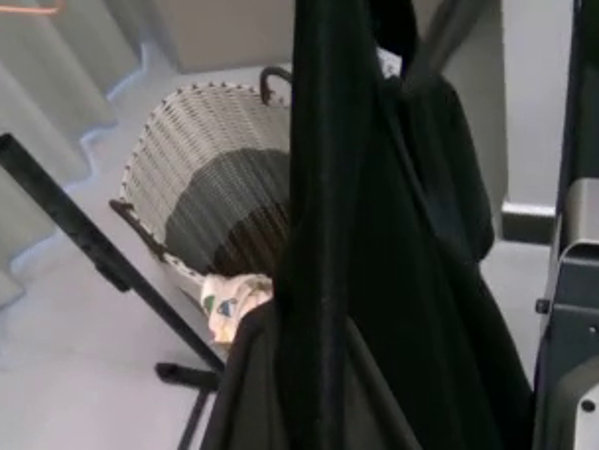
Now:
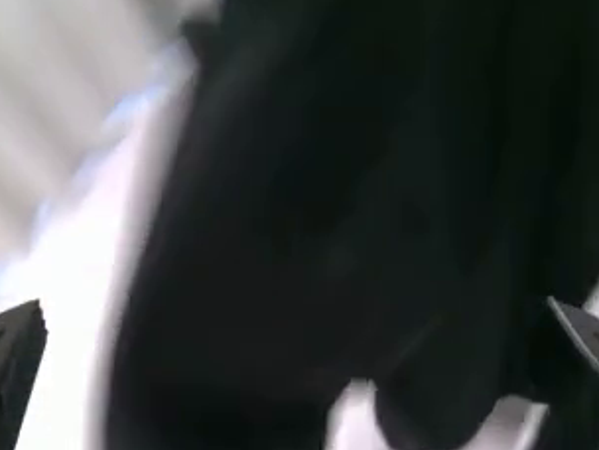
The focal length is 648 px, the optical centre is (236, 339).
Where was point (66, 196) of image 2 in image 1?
out of view
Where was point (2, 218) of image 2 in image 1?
out of view
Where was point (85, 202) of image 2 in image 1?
out of view
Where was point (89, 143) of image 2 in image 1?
out of view
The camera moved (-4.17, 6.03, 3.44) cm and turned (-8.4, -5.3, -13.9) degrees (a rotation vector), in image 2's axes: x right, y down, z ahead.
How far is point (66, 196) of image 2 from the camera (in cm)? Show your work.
In image 1: out of view, so can't triangulate
Depth by eye ≈ 159.7 cm
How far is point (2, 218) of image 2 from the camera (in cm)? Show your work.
In image 1: out of view, so can't triangulate
Depth by eye ≈ 152.6 cm
